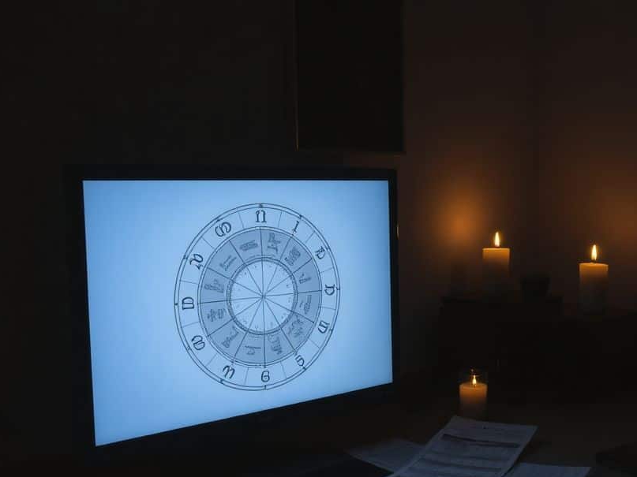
<question>I need the width of the computer monitor at (228, 296).
[a] 0.48 m
[b] 0.27 m
[c] 0.15 m</question>
<answer>a</answer>
